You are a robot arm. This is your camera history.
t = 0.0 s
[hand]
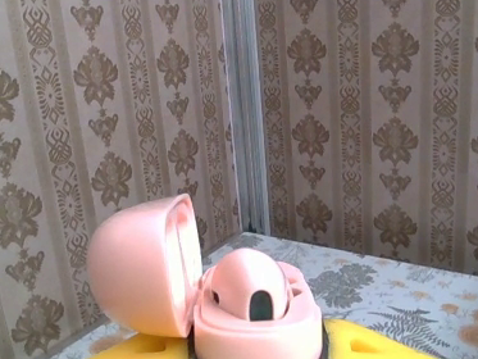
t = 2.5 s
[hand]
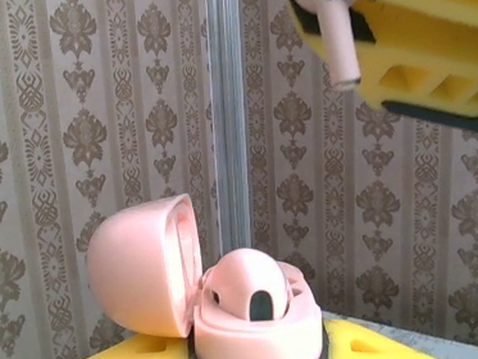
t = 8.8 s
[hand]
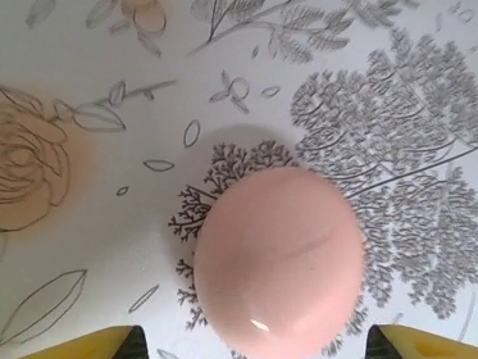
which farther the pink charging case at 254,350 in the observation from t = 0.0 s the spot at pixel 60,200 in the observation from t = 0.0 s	The spot at pixel 60,200 in the observation from t = 0.0 s.
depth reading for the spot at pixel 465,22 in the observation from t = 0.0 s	635 millimeters.
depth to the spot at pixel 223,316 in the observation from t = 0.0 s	76 millimeters.
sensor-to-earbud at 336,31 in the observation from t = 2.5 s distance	95 millimeters.
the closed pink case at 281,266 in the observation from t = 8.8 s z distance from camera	119 millimeters.
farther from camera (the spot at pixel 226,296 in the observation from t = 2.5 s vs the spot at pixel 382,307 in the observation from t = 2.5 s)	The spot at pixel 382,307 in the observation from t = 2.5 s.
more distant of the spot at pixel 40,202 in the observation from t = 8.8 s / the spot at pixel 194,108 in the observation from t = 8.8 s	The spot at pixel 194,108 in the observation from t = 8.8 s.
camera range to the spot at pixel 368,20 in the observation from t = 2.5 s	108 millimeters.
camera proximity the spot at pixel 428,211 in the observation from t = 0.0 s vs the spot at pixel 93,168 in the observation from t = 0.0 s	The spot at pixel 93,168 in the observation from t = 0.0 s.
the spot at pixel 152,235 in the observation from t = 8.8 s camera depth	122 millimeters.
